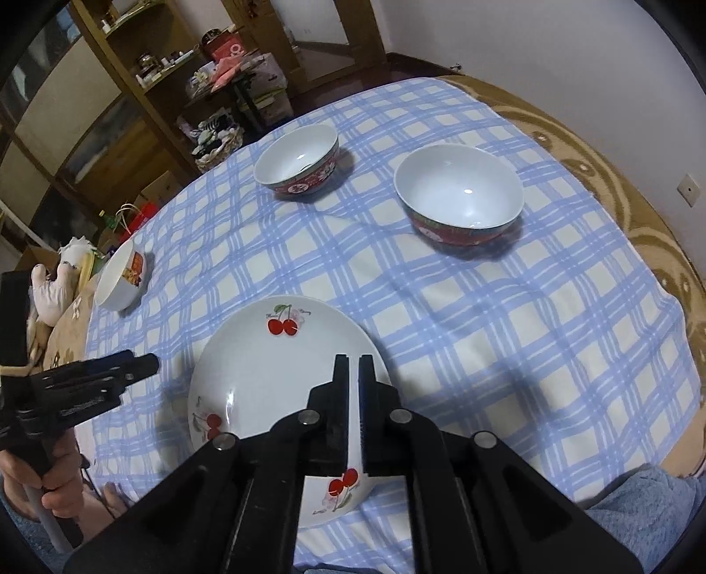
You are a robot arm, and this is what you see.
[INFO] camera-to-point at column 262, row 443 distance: 70 millimeters
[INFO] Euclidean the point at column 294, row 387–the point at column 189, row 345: 156 millimeters
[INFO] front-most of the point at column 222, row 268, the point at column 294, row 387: The point at column 294, row 387
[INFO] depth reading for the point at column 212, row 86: 805 millimeters
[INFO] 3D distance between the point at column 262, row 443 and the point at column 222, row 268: 271 millimeters
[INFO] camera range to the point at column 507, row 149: 258 millimeters
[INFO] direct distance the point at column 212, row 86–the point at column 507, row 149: 1200 millimeters
